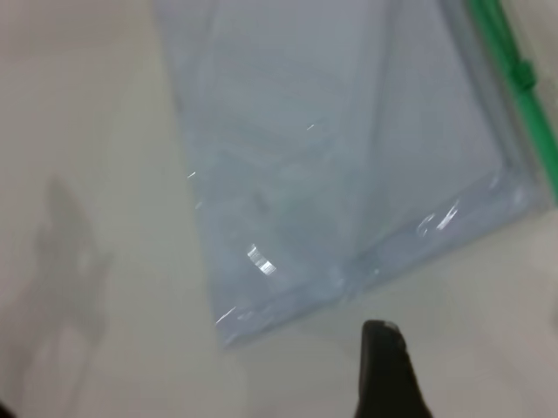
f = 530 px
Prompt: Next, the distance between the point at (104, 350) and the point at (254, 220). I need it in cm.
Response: 19.6 cm.

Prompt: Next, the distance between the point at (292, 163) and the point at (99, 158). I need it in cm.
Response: 20.8 cm.

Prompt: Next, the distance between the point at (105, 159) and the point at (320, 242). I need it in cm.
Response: 22.7 cm.

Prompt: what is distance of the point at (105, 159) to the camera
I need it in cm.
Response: 43.7 cm.

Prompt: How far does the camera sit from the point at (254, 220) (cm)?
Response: 32.4 cm.

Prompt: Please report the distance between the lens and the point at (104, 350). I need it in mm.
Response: 431 mm.

